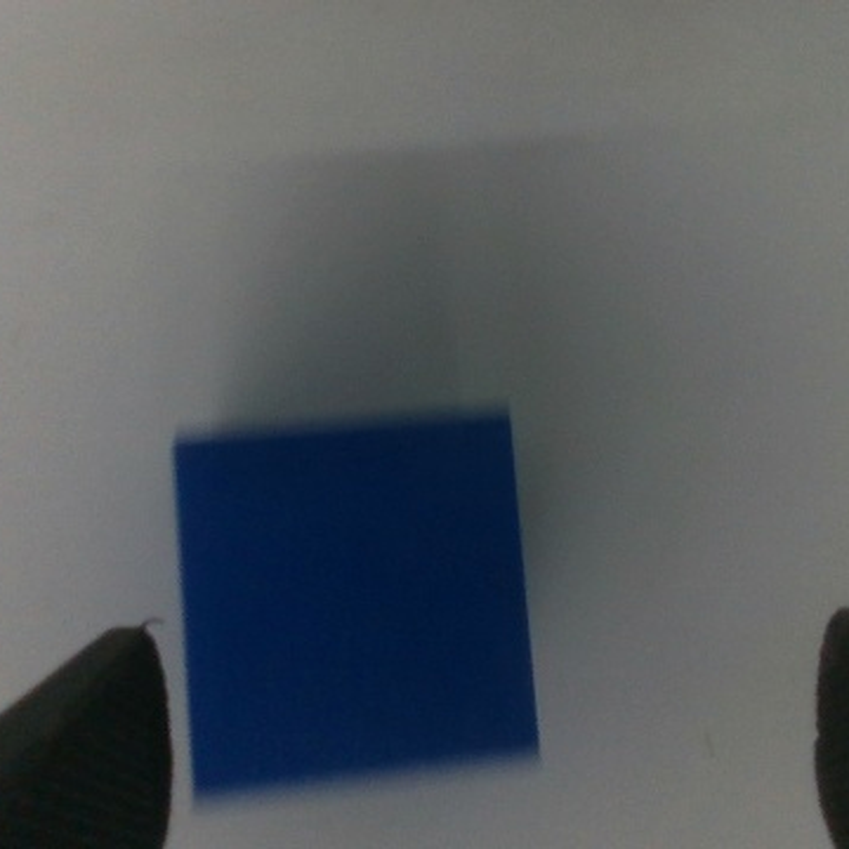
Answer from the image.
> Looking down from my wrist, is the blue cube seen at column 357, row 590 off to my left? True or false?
True.
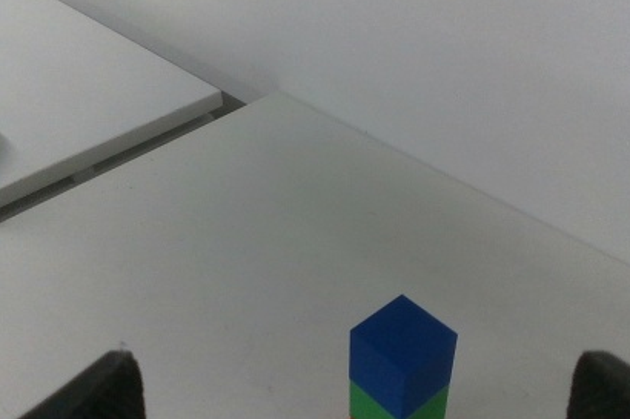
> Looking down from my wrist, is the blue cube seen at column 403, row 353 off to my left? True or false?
False.
